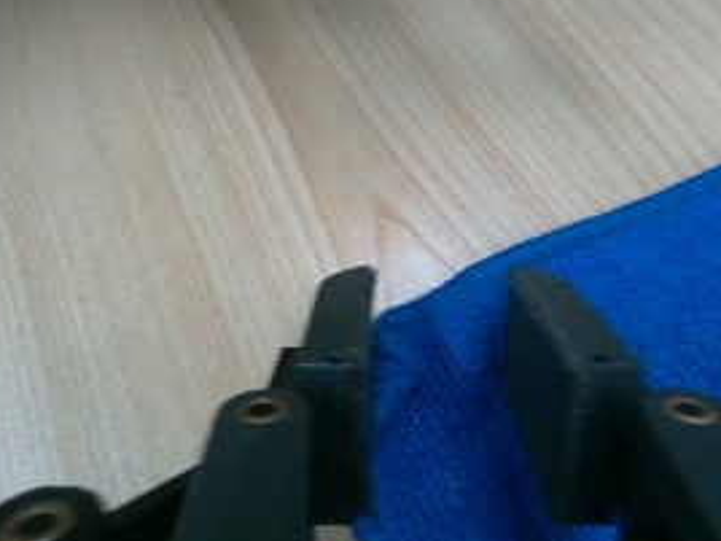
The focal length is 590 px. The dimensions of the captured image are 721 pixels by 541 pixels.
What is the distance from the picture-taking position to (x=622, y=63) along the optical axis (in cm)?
14.9

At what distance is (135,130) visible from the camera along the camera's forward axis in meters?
0.146

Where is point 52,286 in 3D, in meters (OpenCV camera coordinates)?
(-0.065, 0.003, 0.127)

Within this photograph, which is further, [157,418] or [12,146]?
[12,146]

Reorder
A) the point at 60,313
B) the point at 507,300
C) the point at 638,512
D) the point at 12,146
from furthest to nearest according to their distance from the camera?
1. the point at 12,146
2. the point at 60,313
3. the point at 507,300
4. the point at 638,512

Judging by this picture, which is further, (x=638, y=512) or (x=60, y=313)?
(x=60, y=313)

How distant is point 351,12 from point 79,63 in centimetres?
7.3

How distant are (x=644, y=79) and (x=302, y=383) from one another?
0.411 feet

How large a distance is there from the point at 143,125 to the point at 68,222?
3.0cm

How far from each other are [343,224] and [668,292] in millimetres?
68

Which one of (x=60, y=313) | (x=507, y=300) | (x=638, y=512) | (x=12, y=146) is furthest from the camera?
(x=12, y=146)

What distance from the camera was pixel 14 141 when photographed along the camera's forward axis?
0.146m

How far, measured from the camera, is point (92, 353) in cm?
11.9

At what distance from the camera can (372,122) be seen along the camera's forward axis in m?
0.143

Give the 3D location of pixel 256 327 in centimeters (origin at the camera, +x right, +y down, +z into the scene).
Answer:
(-2.1, 1.1, 12.0)

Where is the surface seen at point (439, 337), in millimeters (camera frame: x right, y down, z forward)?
(13, 11, 95)

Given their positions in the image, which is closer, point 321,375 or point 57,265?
point 321,375

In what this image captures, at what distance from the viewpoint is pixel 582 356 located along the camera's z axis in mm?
71

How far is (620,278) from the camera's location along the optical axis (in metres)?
0.109

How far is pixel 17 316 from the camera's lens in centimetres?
12.4

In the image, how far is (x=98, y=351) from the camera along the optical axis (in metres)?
0.119

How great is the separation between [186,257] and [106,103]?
0.171 ft
